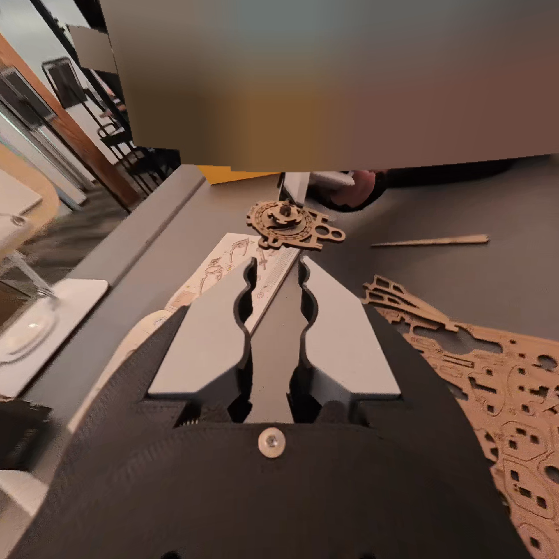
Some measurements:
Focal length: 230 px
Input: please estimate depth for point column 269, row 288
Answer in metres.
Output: 0.275
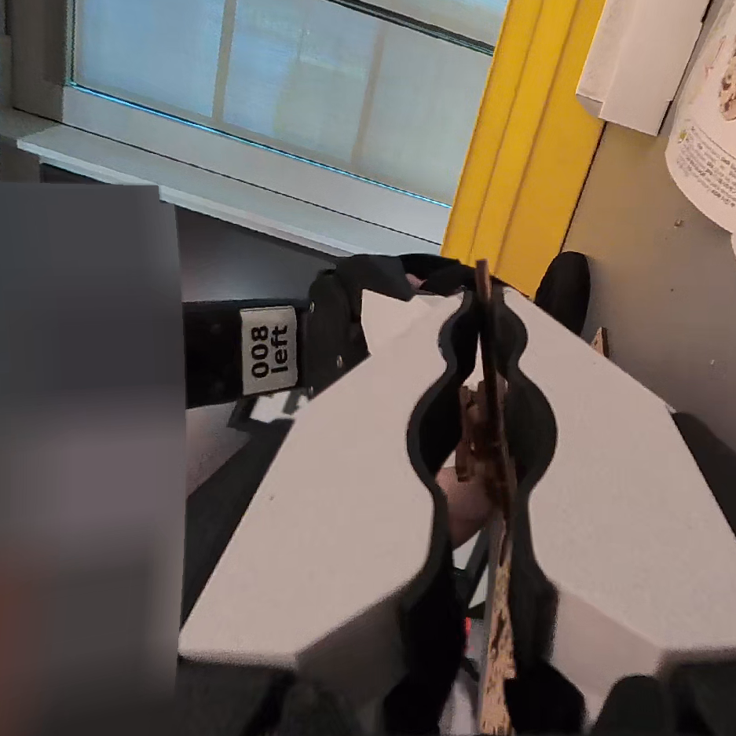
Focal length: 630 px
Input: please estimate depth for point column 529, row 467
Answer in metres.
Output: 0.105
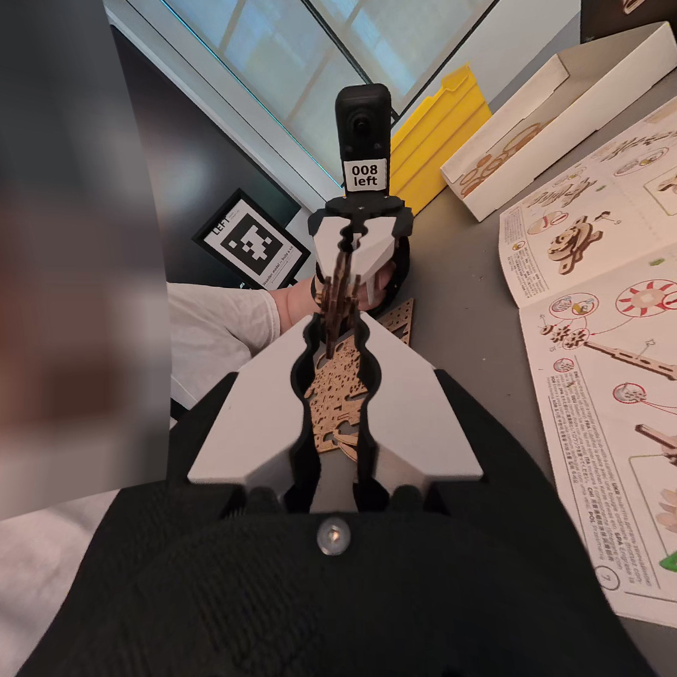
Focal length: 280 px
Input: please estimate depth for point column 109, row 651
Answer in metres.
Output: 0.039
